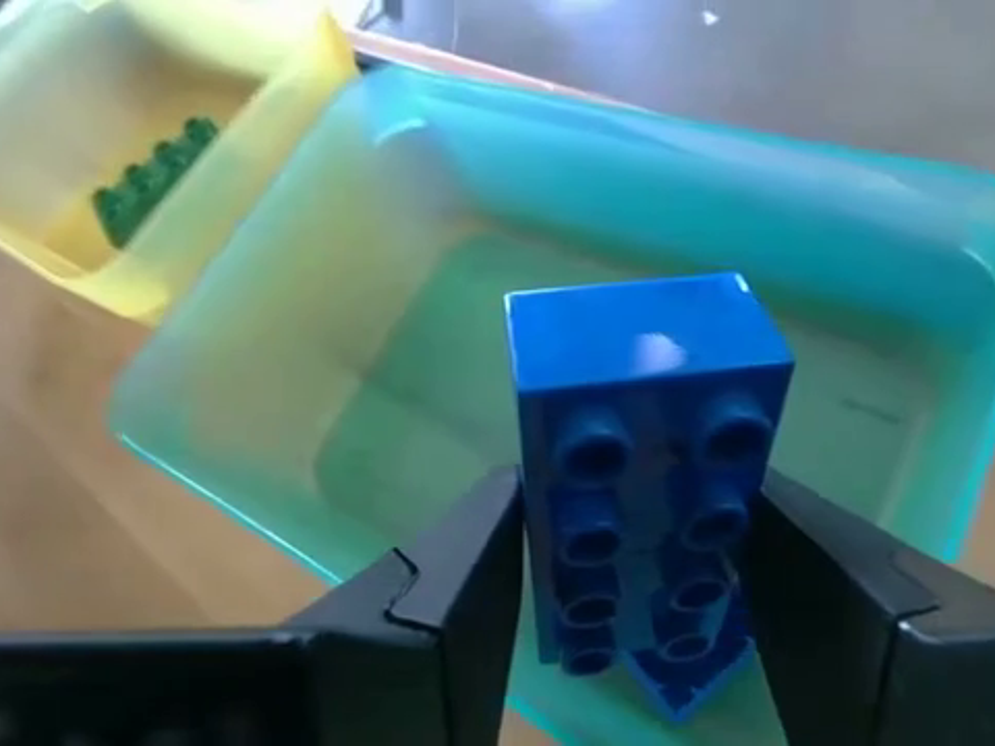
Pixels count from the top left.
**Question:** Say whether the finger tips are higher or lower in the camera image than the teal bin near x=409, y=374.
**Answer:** lower

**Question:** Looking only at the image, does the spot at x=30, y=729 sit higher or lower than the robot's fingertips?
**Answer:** lower

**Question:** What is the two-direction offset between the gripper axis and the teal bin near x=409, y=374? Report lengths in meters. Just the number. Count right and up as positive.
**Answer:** -0.066, -0.026

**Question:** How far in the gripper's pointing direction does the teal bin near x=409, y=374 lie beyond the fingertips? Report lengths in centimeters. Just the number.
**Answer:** 12.3

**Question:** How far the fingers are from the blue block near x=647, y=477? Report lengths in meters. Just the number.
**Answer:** 0.026

